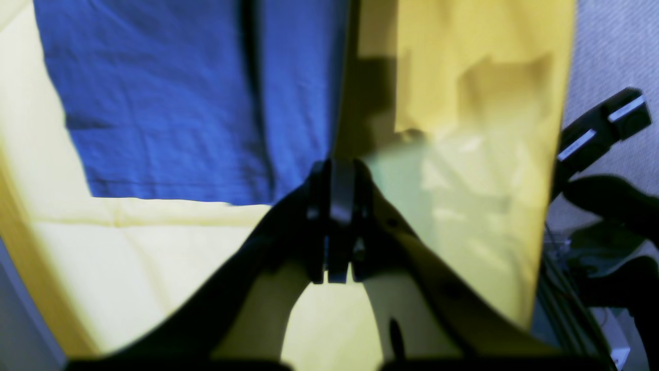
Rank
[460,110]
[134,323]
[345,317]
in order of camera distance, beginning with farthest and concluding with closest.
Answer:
[134,323], [345,317], [460,110]

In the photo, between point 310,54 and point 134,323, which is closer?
point 310,54

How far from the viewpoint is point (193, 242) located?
0.930ft

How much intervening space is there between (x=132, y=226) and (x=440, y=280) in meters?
0.337

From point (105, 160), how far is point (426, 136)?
0.291 meters

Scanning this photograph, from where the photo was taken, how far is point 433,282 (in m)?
0.063

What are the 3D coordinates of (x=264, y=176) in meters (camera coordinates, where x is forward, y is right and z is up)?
(0.225, -0.056, 0.009)

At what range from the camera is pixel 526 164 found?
0.170 metres

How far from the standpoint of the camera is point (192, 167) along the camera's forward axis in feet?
0.784

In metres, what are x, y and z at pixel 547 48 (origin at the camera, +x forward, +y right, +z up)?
(0.145, 0.111, 0.073)

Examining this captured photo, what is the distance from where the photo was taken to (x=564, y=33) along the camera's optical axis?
5.55 inches

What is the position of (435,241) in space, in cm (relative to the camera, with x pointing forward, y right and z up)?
(21.0, 7.5, -4.0)

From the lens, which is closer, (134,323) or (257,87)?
(257,87)

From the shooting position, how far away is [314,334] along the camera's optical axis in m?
0.297

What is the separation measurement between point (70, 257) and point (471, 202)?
1.534 ft

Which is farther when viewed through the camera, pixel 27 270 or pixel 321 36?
pixel 27 270

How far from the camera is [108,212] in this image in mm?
299

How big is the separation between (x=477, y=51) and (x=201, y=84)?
0.609 ft

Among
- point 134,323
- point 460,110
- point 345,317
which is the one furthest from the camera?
point 134,323

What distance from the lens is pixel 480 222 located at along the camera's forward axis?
19.4 centimetres

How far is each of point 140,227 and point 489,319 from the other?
1.107ft

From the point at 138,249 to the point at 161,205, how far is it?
0.082 meters

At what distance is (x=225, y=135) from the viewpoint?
8.62 inches
